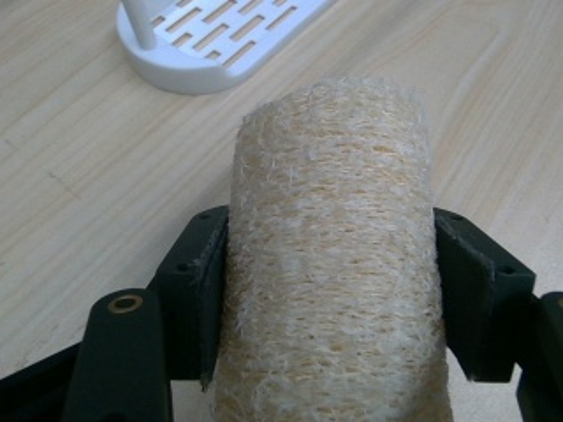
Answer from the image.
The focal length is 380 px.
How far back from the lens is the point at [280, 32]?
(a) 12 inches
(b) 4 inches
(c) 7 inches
(c)
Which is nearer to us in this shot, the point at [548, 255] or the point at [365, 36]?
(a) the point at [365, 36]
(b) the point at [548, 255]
(b)
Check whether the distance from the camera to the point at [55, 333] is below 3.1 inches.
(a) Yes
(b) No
(b)
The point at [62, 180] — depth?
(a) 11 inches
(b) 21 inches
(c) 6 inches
(c)
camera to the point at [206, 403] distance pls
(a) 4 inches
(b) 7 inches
(a)
